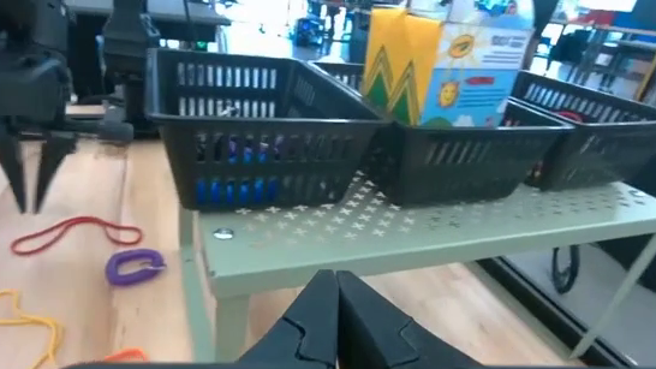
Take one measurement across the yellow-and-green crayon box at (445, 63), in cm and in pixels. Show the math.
True size ≈ 8.6 cm
Endpoints: (365, 63), (520, 63)
Size in the image = 520 - 365 = 155 px
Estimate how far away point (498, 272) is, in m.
0.42
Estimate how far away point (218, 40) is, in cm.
115.1
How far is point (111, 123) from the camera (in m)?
0.40
